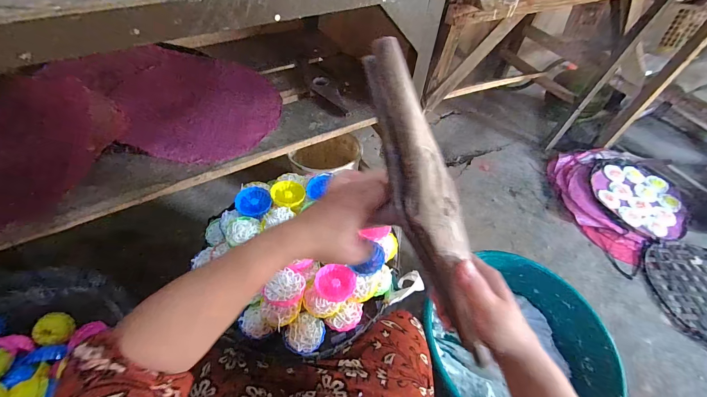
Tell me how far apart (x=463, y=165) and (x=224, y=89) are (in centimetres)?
98.5

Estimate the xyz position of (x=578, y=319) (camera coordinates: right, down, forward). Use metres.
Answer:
(0.560, 0.301, 0.746)

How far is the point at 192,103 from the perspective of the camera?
660 millimetres

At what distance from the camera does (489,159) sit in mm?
1313

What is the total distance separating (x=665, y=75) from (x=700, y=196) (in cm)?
57.4

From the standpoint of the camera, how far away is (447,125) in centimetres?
149.1

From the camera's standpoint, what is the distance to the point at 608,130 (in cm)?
130.6

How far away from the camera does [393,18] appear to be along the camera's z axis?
0.503 metres

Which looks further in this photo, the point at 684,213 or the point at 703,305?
the point at 684,213

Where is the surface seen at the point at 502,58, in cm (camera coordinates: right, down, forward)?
(71.8, -67.5, 144.4)

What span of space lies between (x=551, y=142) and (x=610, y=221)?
406 millimetres

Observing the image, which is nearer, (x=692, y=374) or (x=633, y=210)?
(x=692, y=374)

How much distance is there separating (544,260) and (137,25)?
3.968 ft

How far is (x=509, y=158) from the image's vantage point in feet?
4.335

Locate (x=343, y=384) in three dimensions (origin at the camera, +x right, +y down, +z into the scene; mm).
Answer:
(-19, 349, 562)

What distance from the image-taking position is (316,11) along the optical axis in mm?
426

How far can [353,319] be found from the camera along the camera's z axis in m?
0.459

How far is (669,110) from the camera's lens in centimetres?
153.6

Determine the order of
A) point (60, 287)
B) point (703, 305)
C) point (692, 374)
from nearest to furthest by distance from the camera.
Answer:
point (60, 287), point (692, 374), point (703, 305)

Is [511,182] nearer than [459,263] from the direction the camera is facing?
No

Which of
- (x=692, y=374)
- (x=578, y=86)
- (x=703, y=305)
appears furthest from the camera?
(x=578, y=86)

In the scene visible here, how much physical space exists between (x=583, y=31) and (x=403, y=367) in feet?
4.826

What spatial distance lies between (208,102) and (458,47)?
1.880ft
